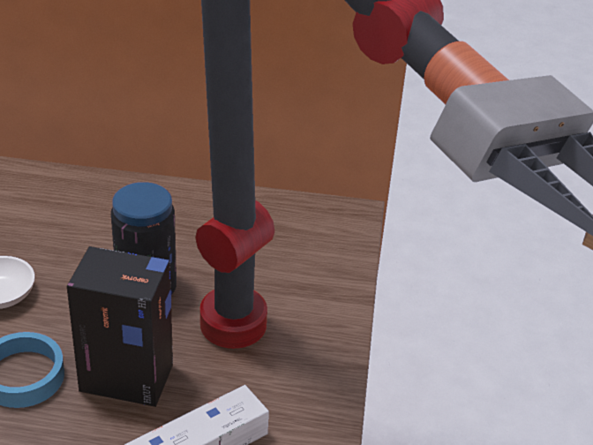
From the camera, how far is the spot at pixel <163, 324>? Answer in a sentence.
The spot at pixel <163, 324> lies at roughly 1094 mm from the camera.
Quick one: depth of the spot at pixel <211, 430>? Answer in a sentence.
In camera coordinates, the spot at pixel <211, 430> has a depth of 1055 mm.
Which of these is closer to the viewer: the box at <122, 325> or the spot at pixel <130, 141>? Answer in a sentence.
From the camera's viewpoint, the closer of the box at <122, 325> and the spot at pixel <130, 141> is the box at <122, 325>.
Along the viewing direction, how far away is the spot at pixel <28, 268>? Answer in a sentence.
The spot at pixel <28, 268> appears at a camera distance of 1253 mm.
